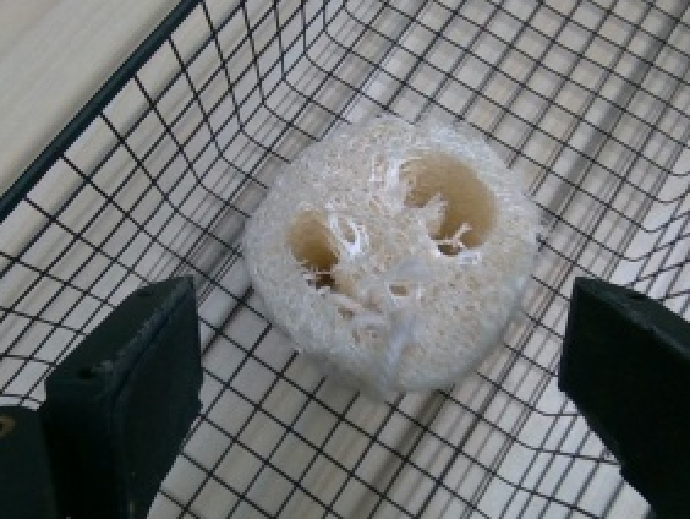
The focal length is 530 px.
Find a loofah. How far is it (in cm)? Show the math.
Pixel: (390, 233)
Opposite edges: (299, 348), (493, 154)
Apparent span = sqrt((493 - 299)^2 + (348 - 154)^2) = 274 px
Physical span ≈ 5.7 cm
Depth = focal length * physical span / apparent span = 530 * 5.7 / 274 = 11.0 cm
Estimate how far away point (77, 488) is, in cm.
6.7
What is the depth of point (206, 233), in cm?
19.0
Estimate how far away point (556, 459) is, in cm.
17.8
